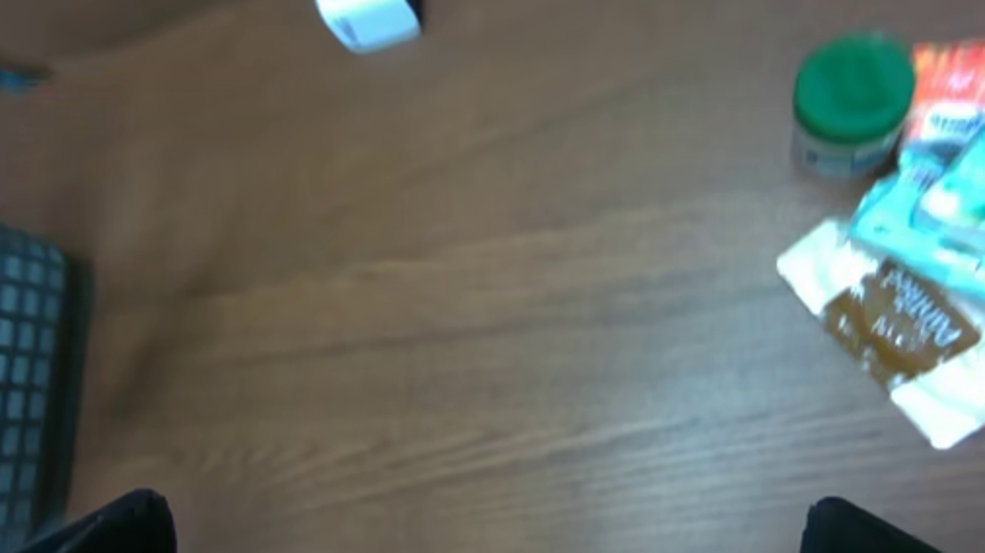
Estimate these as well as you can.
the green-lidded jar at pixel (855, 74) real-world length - 0.090 m
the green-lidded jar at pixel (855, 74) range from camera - 0.378 m
